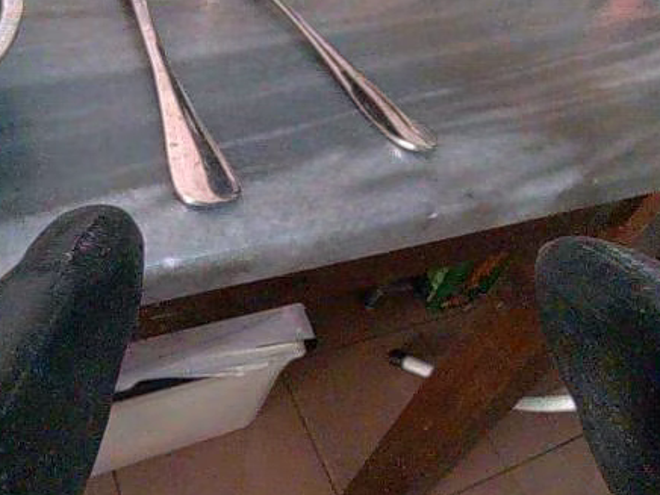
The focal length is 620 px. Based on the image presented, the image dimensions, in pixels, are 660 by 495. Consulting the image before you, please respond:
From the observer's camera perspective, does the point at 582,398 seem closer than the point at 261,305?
Yes

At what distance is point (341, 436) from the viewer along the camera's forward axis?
0.97 meters

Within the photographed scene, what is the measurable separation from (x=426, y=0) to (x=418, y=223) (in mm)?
183

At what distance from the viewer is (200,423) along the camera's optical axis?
0.84 m

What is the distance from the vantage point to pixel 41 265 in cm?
7.6

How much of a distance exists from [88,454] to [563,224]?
23.9 centimetres

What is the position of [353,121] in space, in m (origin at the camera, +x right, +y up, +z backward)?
(0.009, 0.050, -0.240)

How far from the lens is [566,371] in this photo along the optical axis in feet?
0.31

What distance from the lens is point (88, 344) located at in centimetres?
7.8

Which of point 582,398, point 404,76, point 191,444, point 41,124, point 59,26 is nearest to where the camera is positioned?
point 582,398

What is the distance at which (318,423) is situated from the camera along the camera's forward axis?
38.26 inches

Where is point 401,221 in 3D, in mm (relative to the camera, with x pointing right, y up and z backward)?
(25, 9, -216)

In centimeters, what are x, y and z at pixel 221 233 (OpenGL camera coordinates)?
(-3.3, 0.4, -18.4)

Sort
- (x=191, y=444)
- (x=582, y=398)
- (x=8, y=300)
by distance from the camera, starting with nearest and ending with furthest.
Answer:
(x=8, y=300)
(x=582, y=398)
(x=191, y=444)

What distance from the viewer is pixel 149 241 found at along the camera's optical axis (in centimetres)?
17.4

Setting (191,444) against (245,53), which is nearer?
(245,53)

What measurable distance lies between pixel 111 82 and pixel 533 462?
1016 mm

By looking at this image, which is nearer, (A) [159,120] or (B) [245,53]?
(A) [159,120]

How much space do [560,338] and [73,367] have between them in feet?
0.23

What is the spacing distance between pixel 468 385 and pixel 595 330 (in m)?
0.54

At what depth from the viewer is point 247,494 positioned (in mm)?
871

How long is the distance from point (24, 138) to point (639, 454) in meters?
0.18

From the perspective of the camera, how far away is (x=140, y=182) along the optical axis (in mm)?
188
